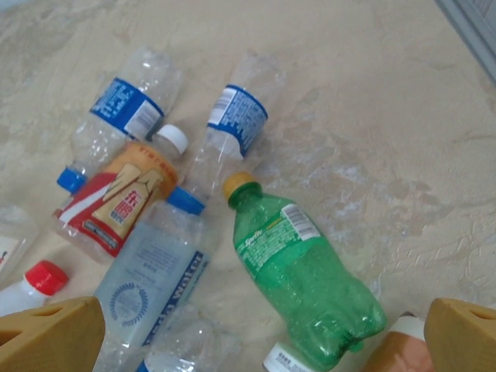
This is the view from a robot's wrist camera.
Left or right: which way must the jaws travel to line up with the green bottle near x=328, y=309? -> Confirmed: right.
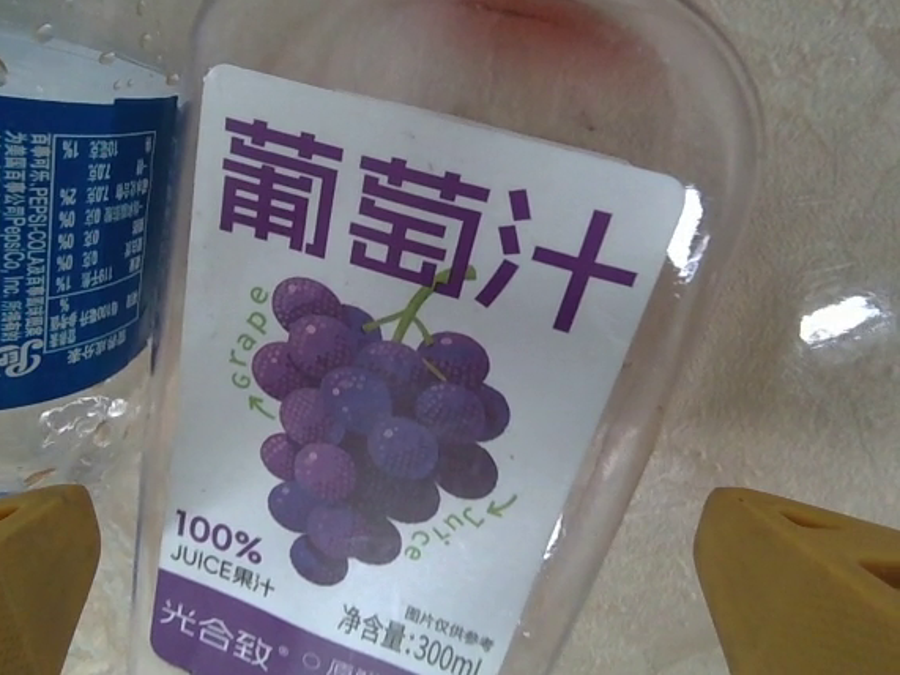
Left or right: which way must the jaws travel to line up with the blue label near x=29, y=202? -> Confirmed: left.
